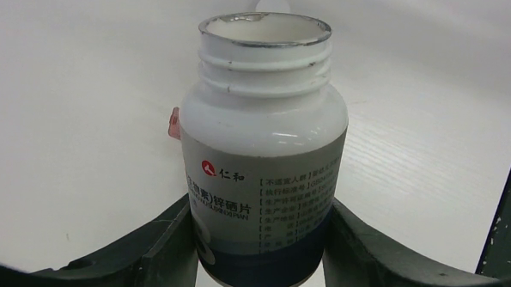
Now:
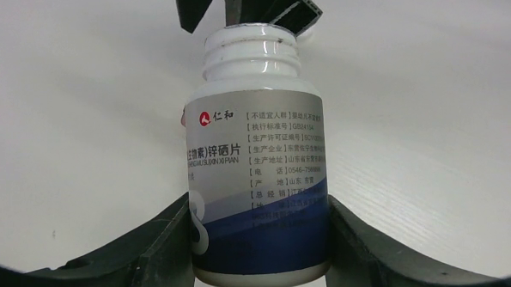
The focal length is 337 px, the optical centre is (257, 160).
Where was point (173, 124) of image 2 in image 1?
[161, 125]
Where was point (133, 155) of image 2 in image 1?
[128, 159]
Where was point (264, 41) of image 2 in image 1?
moved
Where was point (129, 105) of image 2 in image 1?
[116, 108]
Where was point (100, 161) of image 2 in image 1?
[98, 167]
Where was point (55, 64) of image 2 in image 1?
[38, 71]
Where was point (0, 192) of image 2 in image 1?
[12, 202]
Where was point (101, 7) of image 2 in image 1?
[73, 3]
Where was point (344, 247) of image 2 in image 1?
on the gripper
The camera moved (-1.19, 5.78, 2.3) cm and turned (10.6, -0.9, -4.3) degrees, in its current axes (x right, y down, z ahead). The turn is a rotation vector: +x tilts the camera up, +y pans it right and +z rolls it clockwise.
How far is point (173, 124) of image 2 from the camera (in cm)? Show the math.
Same point in image 1: (161, 125)
Lens distortion: small
Without the rotation = (161, 125) rotated by (-10.6, 0.9, 4.3) degrees = (168, 181)
Parallax in y = 181 − 124 = 57 px
Pixels from centre = 181 − 160 = 21 px
Depth = (focal length × move down − pixels from centre × move ahead) / parallax = (337 × 5.78 − 21 × 2.3) / 57 = (1947.86 − 48.3) / 57 = 1899.56 / 57 = 33.3 cm
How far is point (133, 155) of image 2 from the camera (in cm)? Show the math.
Same point in image 1: (128, 159)
Lens distortion: small
Without the rotation = (128, 159) rotated by (-10.6, 0.9, 4.3) degrees = (130, 212)
Parallax in y = 212 − 155 = 57 px
Pixels from centre = 212 − 160 = 52 px
Depth = (focal length × move down − pixels from centre × move ahead) / parallax = (337 × 5.78 − 52 × 2.3) / 57 = (1947.86 − 119.6) / 57 = 1828.26 / 57 = 32.1 cm
